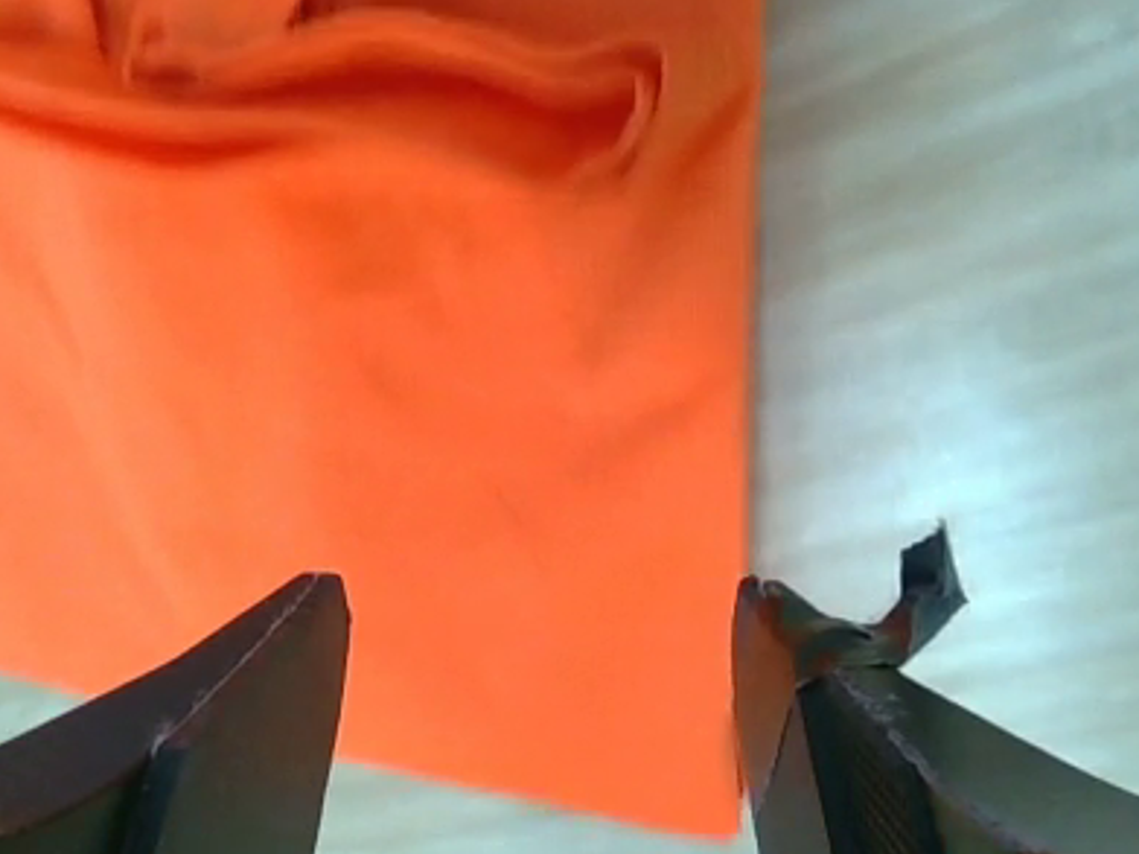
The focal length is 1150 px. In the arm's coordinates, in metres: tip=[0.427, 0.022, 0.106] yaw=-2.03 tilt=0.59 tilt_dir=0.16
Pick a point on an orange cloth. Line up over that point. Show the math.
Orange cloth: at (269, 126)
Going straight down, the gripper lands at: (688, 404)
Error right in the image ≈ -0.082 m
Error up in the image ≈ 0.048 m
Image right, in the arm's axes = (cos(yaw), sin(yaw)) = (cos(-2.03), sin(-2.03)) = (-0.443, -0.896)
Image up, in the arm's axes = (-sin(yaw), cos(yaw)) = (0.896, -0.443)
Move = error right · image right + error up · image up = -0.082 · (-0.443, -0.896) + 0.048 · (0.896, -0.443) = (0.079, 0.052) m
New position = tip + move = (0.427, 0.022) + (0.079, 0.052) = (0.506, 0.074) m
Length of the move = √(0.079² + 0.052²) = 0.095 m
Lined up to begin with (within 0.02 m)? 0.095 ≥ 0.02, so no
